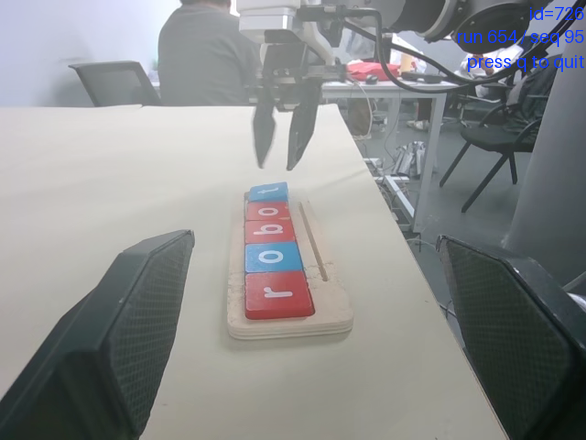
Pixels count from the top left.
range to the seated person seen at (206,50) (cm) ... 96.2
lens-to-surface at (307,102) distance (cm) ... 30.3
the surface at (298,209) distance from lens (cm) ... 30.1
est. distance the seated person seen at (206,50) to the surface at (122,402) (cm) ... 104.6
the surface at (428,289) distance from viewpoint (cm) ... 21.4
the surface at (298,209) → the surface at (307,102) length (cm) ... 9.1
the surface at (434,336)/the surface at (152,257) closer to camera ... surface at (152,257)
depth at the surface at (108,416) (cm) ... 6.1
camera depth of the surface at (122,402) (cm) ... 6.2
